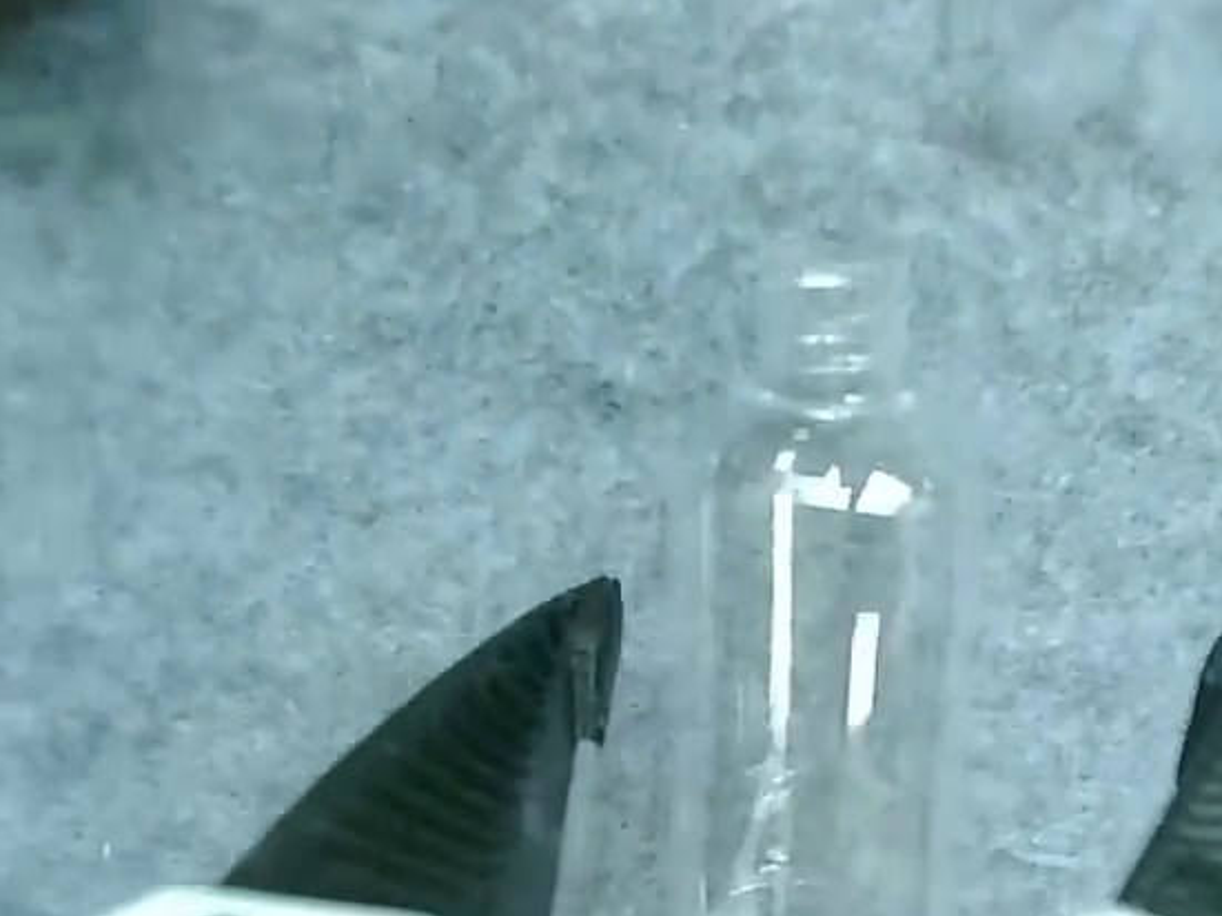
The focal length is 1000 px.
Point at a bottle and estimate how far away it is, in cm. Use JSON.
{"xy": [821, 562], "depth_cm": 15.5}
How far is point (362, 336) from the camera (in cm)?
14.2
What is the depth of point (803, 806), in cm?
16.9
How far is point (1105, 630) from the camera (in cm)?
16.1
